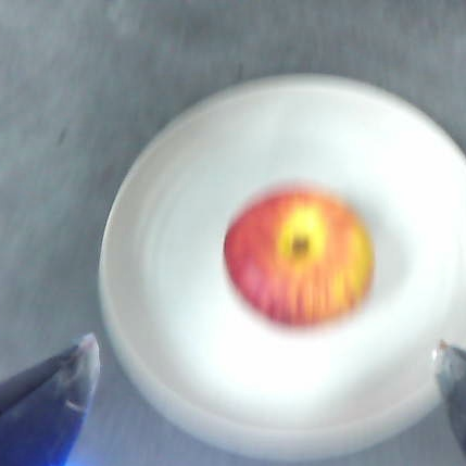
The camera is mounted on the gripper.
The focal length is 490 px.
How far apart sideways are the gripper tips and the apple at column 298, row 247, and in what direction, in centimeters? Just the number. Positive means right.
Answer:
1.2
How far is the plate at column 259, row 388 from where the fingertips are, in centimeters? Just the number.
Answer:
12.9
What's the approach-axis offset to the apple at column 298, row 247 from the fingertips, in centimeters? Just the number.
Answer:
7.6
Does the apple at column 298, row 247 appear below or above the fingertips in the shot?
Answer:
above
